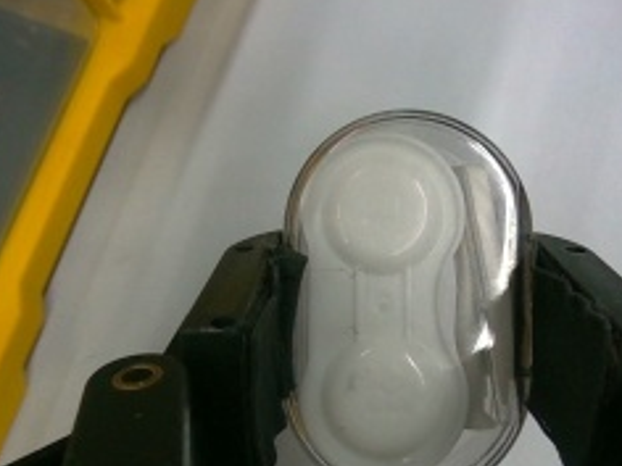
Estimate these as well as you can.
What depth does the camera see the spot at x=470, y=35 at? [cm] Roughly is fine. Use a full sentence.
Relative to the camera, the spot at x=470, y=35 sits at a depth of 22 cm.
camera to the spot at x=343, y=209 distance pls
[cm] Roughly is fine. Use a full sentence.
The spot at x=343, y=209 lies at roughly 8 cm from the camera.
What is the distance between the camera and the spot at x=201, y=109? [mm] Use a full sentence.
Seen from the camera, the spot at x=201, y=109 lies at a depth of 226 mm.
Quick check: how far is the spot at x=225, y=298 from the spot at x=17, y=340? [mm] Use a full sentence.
The estimated distance from the spot at x=17, y=340 to the spot at x=225, y=298 is 145 mm.
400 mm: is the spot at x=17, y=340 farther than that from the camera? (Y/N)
N
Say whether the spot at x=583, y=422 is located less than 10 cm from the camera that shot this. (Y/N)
Y
